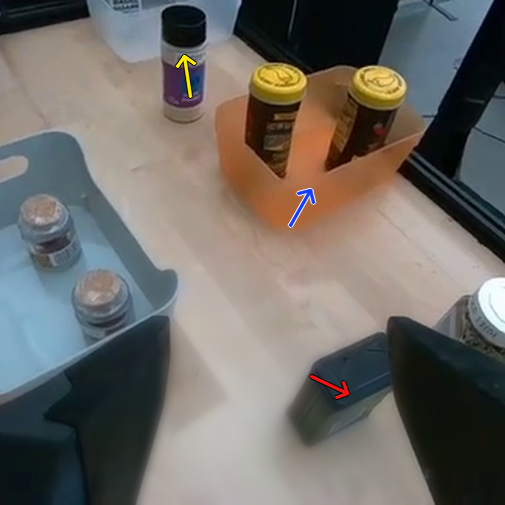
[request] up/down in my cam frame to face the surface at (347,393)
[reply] Down.
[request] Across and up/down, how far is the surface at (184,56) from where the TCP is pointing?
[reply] Left 2.5 inches and up 3.2 inches.
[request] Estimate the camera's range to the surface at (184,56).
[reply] 17.8 inches.
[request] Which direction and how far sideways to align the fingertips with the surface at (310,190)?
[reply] Right 2.1 inches.
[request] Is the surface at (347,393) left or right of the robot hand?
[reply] Right.
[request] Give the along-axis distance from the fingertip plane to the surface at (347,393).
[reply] 4.6 inches.
